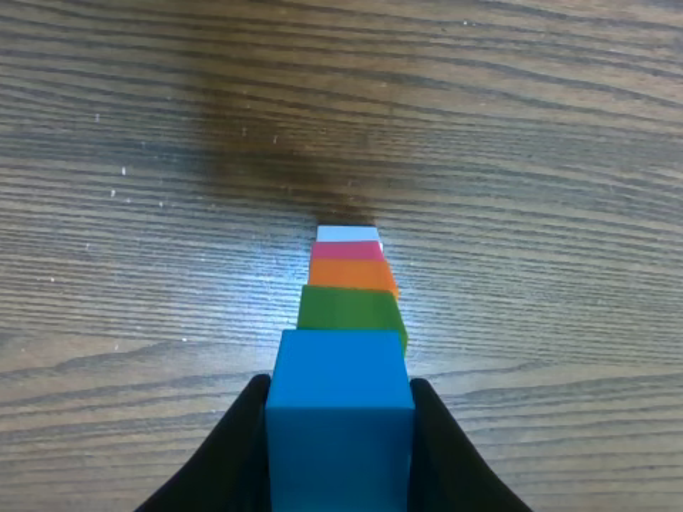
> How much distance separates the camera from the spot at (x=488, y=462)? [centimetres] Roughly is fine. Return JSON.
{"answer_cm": 24}
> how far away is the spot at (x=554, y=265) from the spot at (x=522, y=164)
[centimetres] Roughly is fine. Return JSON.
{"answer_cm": 5}
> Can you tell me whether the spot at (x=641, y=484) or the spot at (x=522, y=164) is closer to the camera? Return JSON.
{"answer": "spot at (x=522, y=164)"}
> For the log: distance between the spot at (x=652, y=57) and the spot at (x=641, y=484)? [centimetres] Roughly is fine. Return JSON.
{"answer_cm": 22}
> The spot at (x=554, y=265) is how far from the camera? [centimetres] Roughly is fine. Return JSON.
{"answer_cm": 21}
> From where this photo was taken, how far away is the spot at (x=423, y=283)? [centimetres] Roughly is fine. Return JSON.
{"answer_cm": 21}
